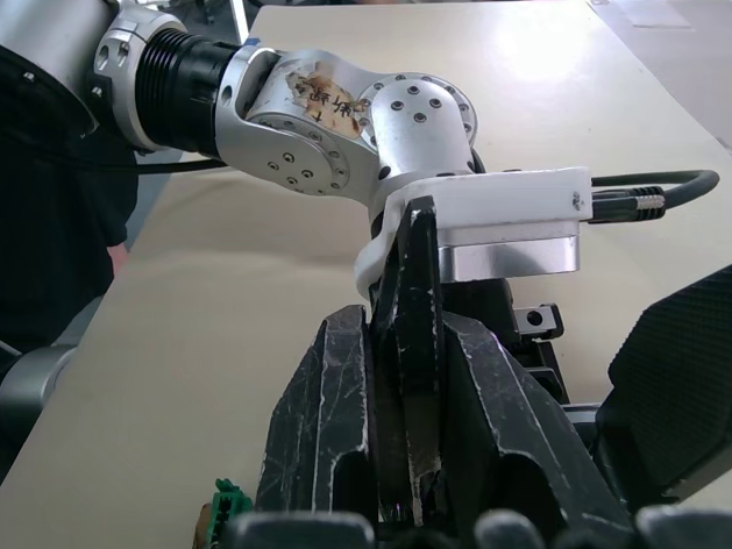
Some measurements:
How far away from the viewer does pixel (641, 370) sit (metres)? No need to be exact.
around 0.08 metres
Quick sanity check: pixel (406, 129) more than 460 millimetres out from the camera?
nope
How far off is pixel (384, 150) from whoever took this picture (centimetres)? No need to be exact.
around 19 centimetres
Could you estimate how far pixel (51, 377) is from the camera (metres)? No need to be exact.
around 0.32 metres
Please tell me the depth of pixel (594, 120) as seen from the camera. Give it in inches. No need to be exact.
around 13 inches
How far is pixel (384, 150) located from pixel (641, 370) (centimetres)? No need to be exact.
around 13 centimetres
